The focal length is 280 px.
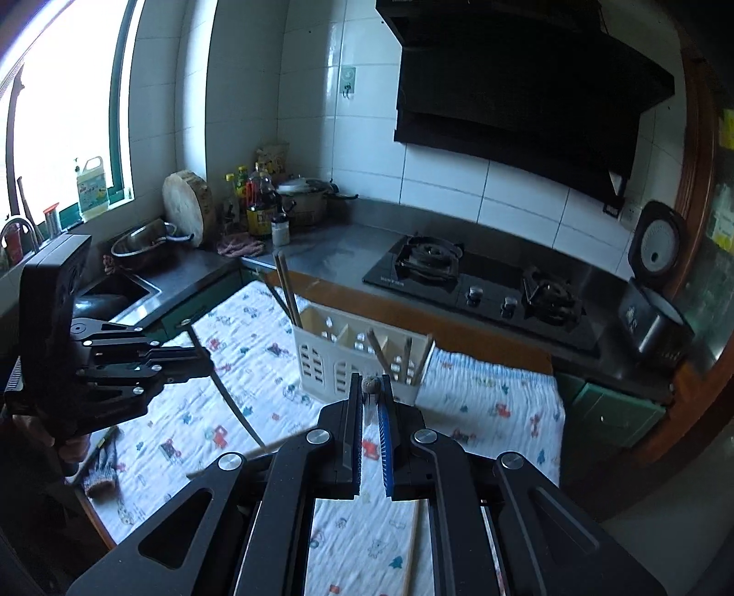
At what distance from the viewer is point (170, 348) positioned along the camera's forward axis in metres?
0.181

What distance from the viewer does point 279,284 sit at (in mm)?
729

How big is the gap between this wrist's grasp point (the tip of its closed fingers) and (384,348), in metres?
0.272

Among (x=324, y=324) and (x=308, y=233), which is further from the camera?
(x=308, y=233)

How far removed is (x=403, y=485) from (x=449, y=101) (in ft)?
3.440

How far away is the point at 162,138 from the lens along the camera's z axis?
2.642ft

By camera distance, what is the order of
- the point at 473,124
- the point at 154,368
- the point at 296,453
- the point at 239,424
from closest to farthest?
the point at 296,453 < the point at 154,368 < the point at 239,424 < the point at 473,124

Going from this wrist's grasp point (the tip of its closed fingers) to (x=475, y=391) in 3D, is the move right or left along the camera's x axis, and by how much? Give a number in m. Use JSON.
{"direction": "right", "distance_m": 0.201}

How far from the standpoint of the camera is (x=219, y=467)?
0.203 feet

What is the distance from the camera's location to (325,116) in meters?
1.011

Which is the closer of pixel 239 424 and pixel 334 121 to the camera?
pixel 239 424

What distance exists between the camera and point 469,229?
102.3cm

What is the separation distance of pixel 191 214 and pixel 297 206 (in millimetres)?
420

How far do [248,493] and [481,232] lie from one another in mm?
1121

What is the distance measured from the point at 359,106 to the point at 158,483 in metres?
1.313

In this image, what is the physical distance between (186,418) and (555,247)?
125.5 cm

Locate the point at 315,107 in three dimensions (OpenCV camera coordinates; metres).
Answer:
(-0.224, -0.911, 0.999)

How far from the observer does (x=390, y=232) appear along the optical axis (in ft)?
3.761

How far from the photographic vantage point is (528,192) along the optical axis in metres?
0.864

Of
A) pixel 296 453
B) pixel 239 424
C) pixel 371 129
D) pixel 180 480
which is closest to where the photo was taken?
pixel 296 453

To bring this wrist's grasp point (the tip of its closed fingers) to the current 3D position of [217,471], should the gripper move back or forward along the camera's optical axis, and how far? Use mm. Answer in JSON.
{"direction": "back", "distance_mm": 69}

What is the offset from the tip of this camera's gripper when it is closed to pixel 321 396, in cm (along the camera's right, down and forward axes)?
(-7.2, 10.0, 31.1)

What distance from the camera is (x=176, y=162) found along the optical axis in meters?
0.923

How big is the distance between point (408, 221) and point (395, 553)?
43.26 inches

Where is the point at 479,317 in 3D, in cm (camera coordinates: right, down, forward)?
(30.2, 1.2, 71.0)

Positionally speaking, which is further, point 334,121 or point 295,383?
point 334,121

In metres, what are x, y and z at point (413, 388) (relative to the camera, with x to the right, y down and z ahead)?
(0.061, 0.099, 0.357)
